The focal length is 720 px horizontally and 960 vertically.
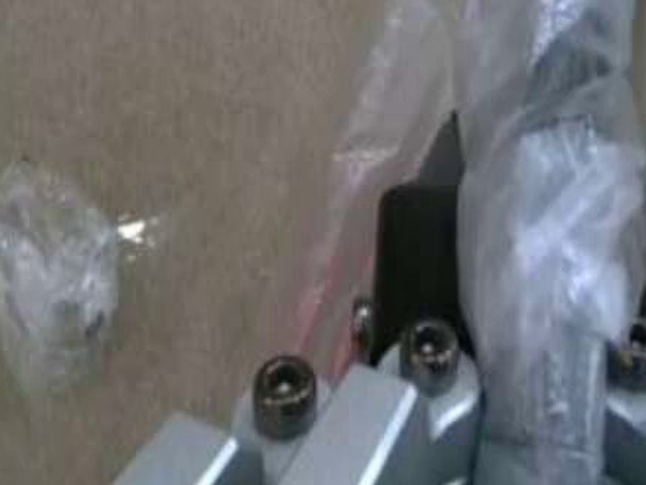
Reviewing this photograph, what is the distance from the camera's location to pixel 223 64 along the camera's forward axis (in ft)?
1.87

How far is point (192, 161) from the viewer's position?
1.772 ft

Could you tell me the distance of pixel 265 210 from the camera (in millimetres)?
545

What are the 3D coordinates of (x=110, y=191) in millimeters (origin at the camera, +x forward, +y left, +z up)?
(517, 143, 27)

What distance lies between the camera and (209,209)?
53.3cm

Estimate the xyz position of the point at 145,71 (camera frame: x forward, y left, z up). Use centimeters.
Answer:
(55.0, 12.9, 9.6)

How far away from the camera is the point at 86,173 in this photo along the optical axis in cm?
51.6

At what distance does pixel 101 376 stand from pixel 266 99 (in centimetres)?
19.7

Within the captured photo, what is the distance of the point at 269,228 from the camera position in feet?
1.78

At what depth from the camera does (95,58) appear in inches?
21.34

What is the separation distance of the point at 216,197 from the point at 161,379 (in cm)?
10.6

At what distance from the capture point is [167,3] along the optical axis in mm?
573

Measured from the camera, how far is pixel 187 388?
495 mm

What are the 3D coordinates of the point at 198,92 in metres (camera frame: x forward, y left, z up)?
(0.558, 0.092, 0.086)

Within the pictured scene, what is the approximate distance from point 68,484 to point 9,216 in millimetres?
124
